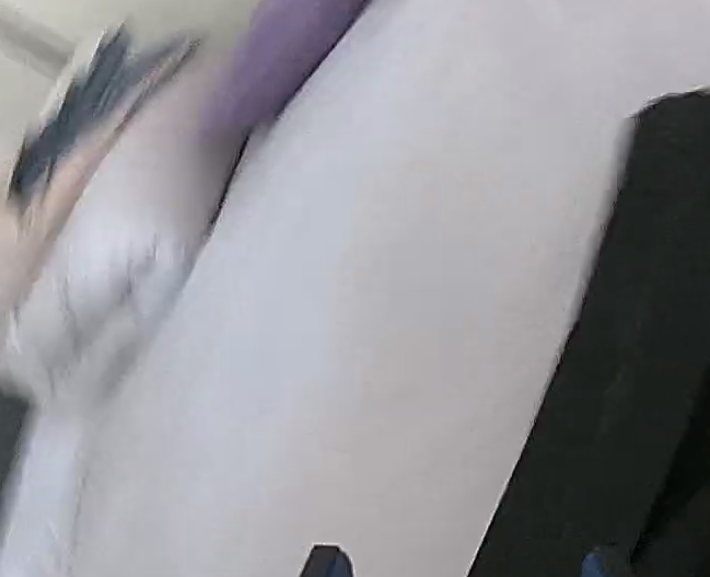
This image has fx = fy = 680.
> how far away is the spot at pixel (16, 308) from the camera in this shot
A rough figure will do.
110cm
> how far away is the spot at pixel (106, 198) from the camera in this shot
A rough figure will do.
101cm
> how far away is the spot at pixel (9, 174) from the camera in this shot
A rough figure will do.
101cm
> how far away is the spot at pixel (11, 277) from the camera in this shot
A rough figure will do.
105cm
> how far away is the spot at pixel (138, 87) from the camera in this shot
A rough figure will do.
114cm
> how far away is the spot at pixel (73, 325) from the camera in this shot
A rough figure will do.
110cm
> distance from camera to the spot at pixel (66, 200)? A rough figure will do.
102cm
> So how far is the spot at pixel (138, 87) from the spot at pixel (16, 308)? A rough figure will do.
44cm
